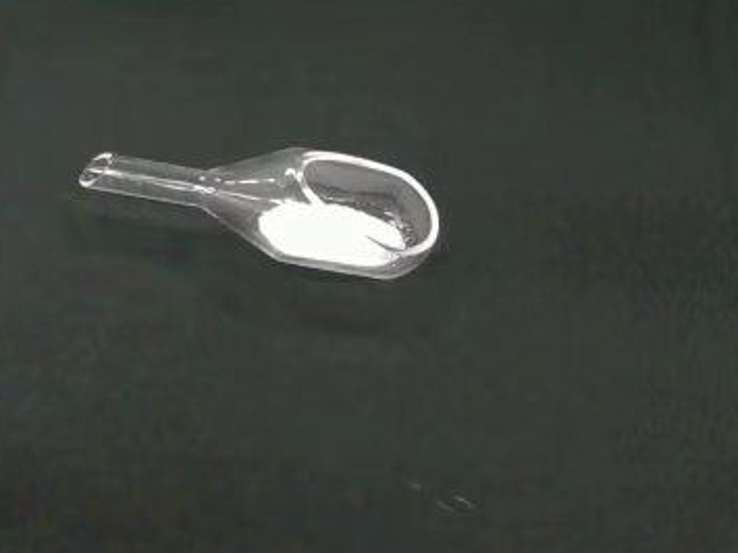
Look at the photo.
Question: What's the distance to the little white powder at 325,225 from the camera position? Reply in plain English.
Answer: 405mm, roughly.

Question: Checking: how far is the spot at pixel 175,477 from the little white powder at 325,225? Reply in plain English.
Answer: About 98mm apart.

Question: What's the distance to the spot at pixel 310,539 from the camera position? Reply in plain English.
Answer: Roughly 342mm from the viewpoint.

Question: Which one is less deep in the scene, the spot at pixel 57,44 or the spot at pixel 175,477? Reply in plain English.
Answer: Looks like the spot at pixel 175,477.

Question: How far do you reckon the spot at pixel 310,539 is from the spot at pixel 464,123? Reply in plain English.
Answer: About 164mm.

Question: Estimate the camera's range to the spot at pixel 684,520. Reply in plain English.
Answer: About 359mm from the camera.

